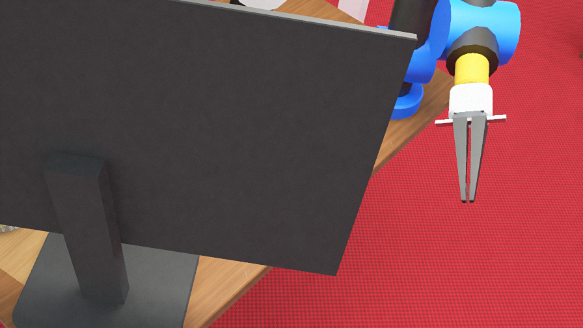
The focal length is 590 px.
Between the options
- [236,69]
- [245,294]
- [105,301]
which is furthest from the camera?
[245,294]

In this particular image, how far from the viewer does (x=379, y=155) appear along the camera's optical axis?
103.4 centimetres

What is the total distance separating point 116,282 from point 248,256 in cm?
17.5

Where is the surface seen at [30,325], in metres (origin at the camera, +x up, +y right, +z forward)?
(-0.207, -0.336, 0.755)

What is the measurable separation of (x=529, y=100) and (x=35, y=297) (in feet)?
7.277

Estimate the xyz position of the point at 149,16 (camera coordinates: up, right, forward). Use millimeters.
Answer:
(116, -111, 462)

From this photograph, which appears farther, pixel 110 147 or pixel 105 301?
pixel 105 301

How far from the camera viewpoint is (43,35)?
0.488 meters

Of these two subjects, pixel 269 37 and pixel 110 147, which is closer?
pixel 269 37

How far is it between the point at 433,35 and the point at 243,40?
0.507 m

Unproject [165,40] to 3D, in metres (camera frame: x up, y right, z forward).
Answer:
(0.101, -0.102, 0.478)

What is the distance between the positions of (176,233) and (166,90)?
228 mm

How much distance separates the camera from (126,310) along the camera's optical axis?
78.4cm

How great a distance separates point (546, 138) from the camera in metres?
2.342

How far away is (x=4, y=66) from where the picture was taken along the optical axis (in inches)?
20.42

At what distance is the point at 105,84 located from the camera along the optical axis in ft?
1.714

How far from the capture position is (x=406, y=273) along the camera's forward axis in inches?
73.29

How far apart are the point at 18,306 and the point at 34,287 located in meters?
0.032

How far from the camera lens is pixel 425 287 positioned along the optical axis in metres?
1.834

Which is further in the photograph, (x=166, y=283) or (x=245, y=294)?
(x=245, y=294)

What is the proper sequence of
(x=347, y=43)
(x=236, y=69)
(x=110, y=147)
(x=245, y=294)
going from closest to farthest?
1. (x=347, y=43)
2. (x=236, y=69)
3. (x=110, y=147)
4. (x=245, y=294)

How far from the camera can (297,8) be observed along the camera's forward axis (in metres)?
1.292

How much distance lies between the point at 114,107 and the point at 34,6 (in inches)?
4.43
